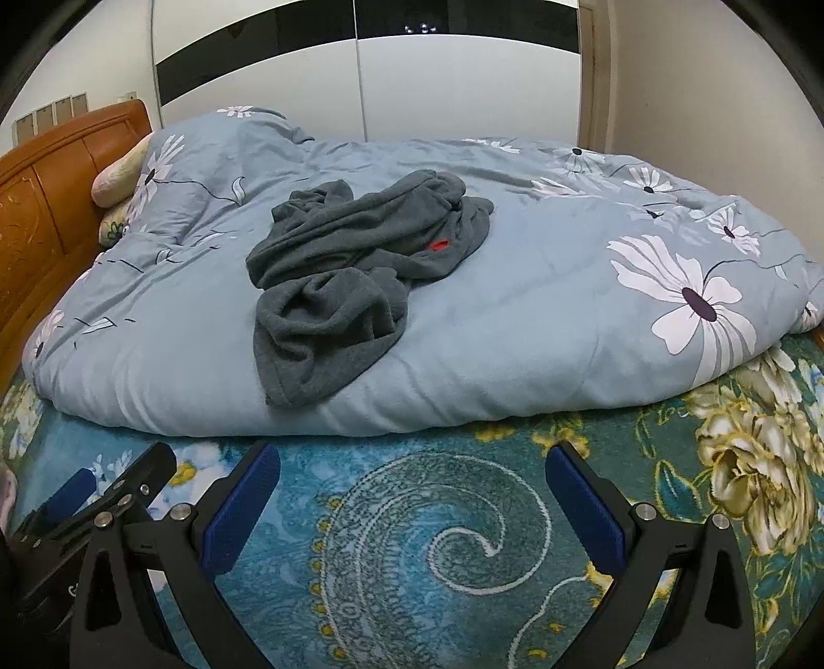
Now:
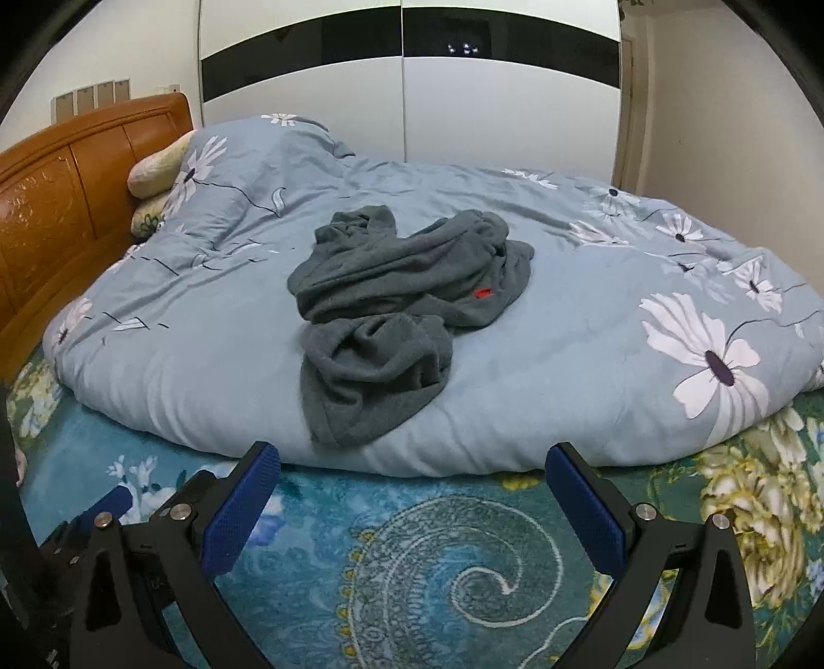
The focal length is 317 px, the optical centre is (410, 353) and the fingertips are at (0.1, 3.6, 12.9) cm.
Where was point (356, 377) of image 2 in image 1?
[303, 330]
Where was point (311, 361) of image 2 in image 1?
[260, 322]
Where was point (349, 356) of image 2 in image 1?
[299, 314]
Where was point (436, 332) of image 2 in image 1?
[387, 282]
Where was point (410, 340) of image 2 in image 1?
[357, 289]
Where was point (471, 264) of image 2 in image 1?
[425, 218]
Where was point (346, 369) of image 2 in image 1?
[292, 323]
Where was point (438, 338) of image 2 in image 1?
[389, 288]
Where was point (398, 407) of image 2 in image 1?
[350, 359]
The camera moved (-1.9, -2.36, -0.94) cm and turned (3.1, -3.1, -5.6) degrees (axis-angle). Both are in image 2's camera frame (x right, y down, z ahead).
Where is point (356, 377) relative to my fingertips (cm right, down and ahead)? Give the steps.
Same point in image 1: (303, 330)
Lens distortion: small
Corrected for the turn = (303, 330) rotated by (-3.1, 3.1, 5.6) degrees = (324, 338)
Shift in y = 338 − 377 = -39 px
Pixels from centre = 338 − 353 = -15 px
Depth = (focal length × move down − pixels from centre × move ahead) ÷ shift = (317 × (-2.36) − (-15) × (-0.94)) ÷ (-39) = (-748.12 − 14.1) ÷ (-39) = -762.22 ÷ (-39) = 19.5 cm
Right of the camera = (x − centre x) × depth ÷ focal length = (356 − 410) × 19.5 ÷ 317 = -3.3 cm
Down from the camera = (y − centre y) × depth ÷ focal length = (377 − 353) × 19.5 ÷ 317 = 1.5 cm
Offset = (right, down, depth) − fingertips = (-3.3, 1.5, 19.5) − (0.1, 3.6, 12.9) = (-3.4, -2.1, 6.6) cm
If I closed now, would that point be between the fingertips? no
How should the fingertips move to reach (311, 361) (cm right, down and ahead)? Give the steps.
Same point in image 1: (260, 322)
Lens distortion: too large to triangulate
Depth by eye ≈ 20.1 cm
Right of the camera ≈ -6.5 cm
Down from the camera ≈ 0.5 cm
Offset = (right, down, depth) − fingertips = (-6.5, 0.5, 20.1) − (0.1, 3.6, 12.9) = (-6.6, -3.1, 7.2) cm
If I closed now, would that point be between the fingertips? no
